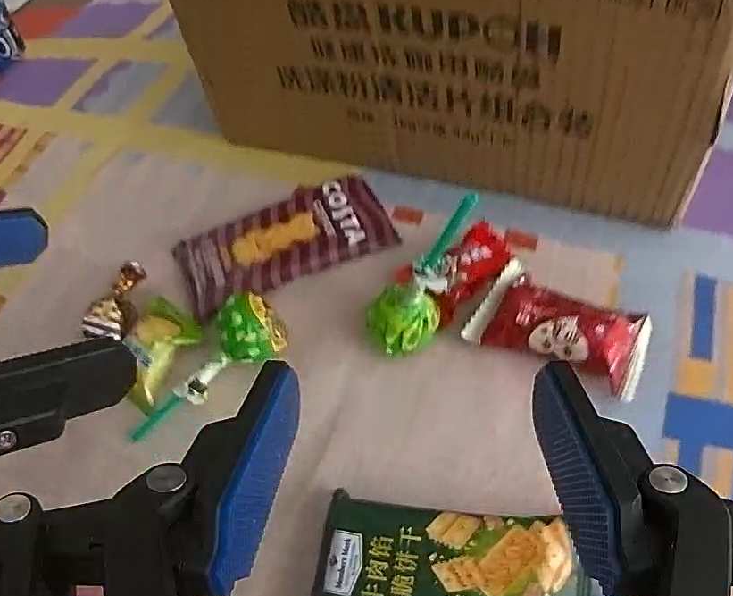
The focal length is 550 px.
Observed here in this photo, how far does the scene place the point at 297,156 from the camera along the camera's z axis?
0.268 meters

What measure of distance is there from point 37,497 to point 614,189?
26.9 centimetres

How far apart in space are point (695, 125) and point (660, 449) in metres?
0.113

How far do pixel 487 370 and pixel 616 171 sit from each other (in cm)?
9.1

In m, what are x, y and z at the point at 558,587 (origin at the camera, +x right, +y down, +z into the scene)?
(0.054, 0.089, 0.142)

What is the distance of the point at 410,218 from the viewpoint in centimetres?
23.5

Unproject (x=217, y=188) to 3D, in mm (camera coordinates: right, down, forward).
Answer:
(-75, -53, 265)

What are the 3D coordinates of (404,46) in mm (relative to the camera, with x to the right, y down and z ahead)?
(13, -89, 182)

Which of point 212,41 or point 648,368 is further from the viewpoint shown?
point 212,41

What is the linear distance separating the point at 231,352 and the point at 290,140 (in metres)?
0.115

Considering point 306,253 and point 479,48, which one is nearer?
point 479,48

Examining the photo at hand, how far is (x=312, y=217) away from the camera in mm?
234

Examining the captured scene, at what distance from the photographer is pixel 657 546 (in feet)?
0.220

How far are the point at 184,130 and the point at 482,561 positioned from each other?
26.9cm

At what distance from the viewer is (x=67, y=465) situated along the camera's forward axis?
19.6cm

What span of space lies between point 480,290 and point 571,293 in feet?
0.120

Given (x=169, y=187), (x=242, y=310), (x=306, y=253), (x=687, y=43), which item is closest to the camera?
(x=687, y=43)

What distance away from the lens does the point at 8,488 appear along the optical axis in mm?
192

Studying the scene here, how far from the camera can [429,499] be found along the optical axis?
0.173 m

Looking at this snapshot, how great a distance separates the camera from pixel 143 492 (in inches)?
3.13

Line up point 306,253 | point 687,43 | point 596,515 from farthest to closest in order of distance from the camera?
1. point 306,253
2. point 687,43
3. point 596,515

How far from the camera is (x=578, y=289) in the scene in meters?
0.204
